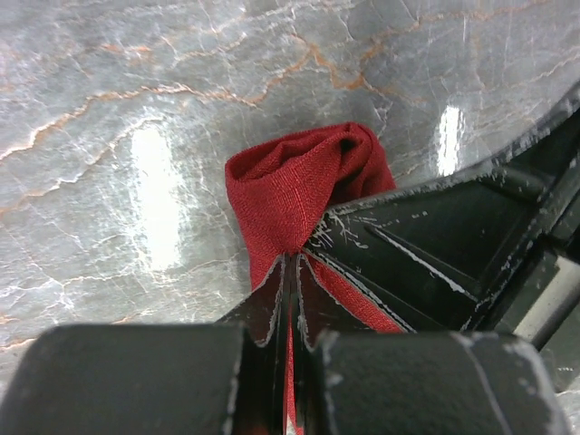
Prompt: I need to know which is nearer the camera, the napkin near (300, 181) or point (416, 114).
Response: The napkin near (300, 181) is closer to the camera.

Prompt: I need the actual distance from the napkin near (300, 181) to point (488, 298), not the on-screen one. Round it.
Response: It's about 8 centimeters.

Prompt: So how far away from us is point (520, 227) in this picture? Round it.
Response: It's 11 centimeters away.

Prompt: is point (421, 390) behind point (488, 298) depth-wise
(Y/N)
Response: N

